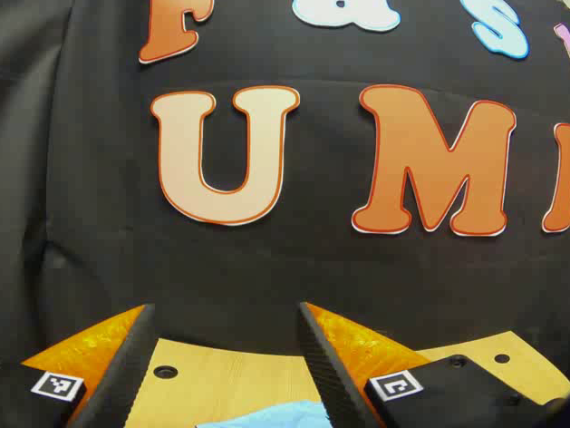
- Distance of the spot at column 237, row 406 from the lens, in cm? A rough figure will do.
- 47 cm
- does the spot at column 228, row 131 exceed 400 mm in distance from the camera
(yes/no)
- yes
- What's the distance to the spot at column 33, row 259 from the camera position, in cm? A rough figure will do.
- 48 cm
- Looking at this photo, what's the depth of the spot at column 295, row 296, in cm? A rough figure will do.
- 62 cm
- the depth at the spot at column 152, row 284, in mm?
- 650 mm
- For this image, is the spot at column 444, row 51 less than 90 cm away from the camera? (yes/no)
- yes
